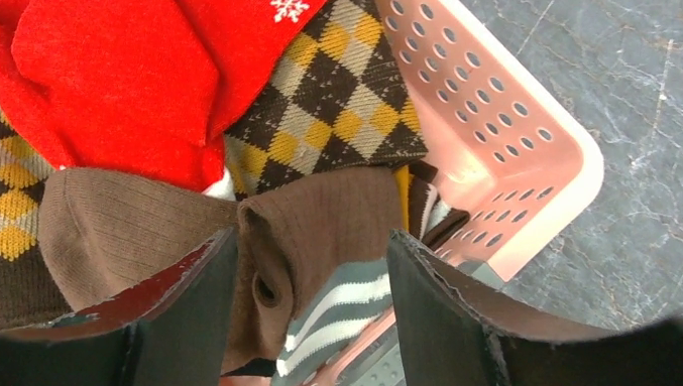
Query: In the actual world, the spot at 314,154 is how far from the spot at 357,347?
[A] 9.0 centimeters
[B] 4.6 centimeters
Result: A
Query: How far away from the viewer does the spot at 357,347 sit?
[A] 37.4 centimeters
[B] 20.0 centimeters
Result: B
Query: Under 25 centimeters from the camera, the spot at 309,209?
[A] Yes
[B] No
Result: A
